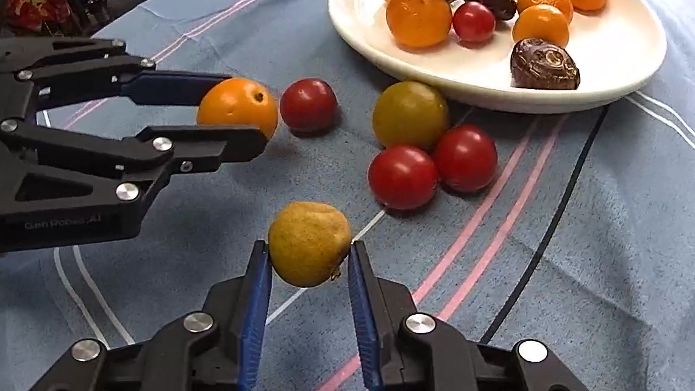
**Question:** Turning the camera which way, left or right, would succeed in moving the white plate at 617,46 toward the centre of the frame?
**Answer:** right

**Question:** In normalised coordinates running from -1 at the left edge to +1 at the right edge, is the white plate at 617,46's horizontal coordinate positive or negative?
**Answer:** positive

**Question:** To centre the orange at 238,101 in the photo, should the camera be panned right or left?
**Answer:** left

